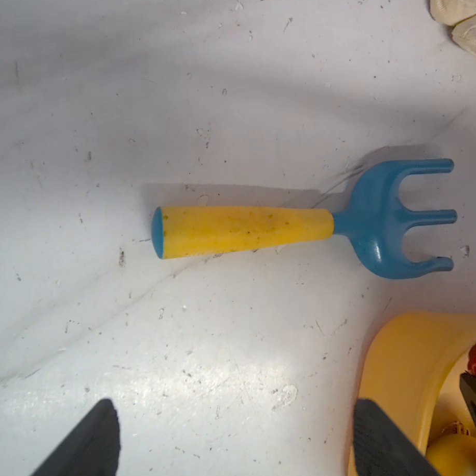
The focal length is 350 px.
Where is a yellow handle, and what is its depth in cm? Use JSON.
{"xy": [198, 228], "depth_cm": 17.6}
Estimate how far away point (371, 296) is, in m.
0.245
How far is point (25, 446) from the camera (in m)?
0.179
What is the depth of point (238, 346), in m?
0.214
